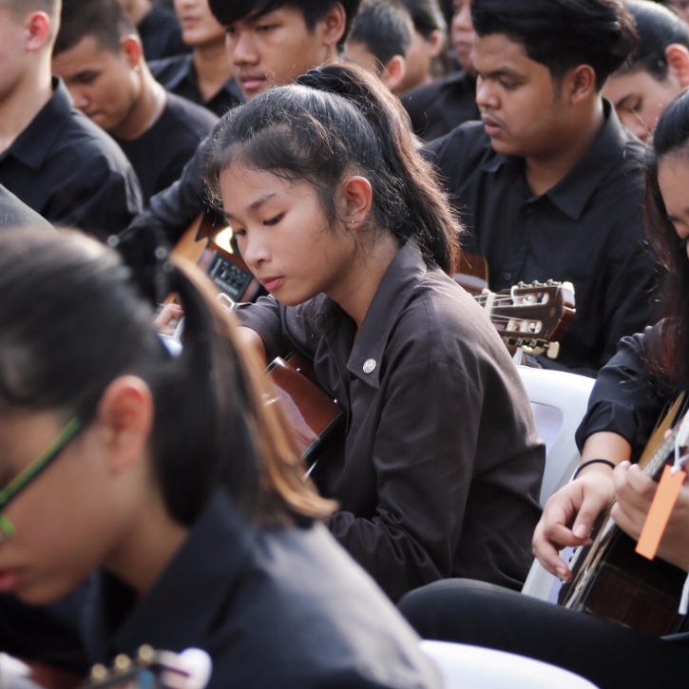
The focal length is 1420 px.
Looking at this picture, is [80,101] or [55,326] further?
[80,101]

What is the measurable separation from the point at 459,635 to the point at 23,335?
1.13 metres

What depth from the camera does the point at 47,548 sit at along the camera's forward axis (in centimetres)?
150

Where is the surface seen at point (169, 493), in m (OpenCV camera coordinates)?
(-0.19, 0.16, 1.57)

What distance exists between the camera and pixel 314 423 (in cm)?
283

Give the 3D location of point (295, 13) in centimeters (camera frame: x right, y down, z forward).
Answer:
(-16, -105, 447)

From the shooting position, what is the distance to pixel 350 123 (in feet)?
9.36

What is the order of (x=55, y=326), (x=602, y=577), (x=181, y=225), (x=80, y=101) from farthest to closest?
(x=80, y=101)
(x=181, y=225)
(x=602, y=577)
(x=55, y=326)

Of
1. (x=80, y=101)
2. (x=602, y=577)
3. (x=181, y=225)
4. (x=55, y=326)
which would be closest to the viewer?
(x=55, y=326)

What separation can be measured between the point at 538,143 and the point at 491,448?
142 centimetres

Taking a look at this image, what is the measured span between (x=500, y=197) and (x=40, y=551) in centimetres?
274

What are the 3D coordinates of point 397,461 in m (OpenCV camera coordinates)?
(0.10, 0.21, 2.54)

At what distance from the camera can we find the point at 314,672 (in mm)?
1439

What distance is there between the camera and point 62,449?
4.82 feet

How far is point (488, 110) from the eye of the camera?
153 inches

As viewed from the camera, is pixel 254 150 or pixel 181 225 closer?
pixel 254 150

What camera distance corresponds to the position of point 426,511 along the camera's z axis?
2532mm

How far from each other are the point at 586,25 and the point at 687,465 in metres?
1.99

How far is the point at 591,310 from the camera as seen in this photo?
3.78m

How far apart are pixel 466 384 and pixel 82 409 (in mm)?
1185

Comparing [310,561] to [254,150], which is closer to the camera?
[310,561]

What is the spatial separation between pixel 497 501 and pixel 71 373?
1.44 metres

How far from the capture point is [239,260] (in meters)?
4.01
